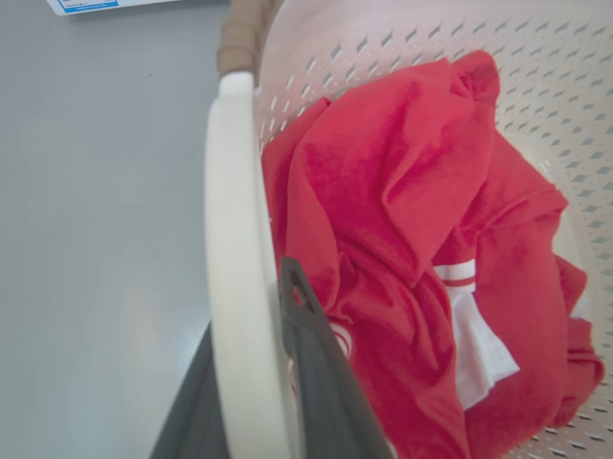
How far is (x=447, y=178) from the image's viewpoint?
0.530 feet

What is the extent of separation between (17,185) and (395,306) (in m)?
0.417

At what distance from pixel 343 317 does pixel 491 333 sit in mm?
83

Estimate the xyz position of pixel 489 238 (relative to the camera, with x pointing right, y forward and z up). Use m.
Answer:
(0.098, 0.179, -0.005)

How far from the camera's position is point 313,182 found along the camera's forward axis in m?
0.154

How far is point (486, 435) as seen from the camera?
6.44 inches

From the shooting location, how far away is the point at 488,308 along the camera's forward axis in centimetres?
17.6

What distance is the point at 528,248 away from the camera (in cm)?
17.3

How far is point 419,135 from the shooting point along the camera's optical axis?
0.510 feet

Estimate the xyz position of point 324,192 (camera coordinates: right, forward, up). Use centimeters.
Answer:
(0.8, 15.5, 1.8)

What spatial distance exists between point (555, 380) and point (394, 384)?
3.22 inches

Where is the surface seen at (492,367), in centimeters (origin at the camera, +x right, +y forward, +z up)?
(9.7, 16.9, -7.3)

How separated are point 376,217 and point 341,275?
33mm

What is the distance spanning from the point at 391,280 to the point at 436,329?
35 millimetres

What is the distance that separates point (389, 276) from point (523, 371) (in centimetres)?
8.7

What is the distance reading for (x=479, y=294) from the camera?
0.179m

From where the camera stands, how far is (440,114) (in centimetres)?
16.1

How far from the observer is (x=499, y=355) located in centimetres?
17.0
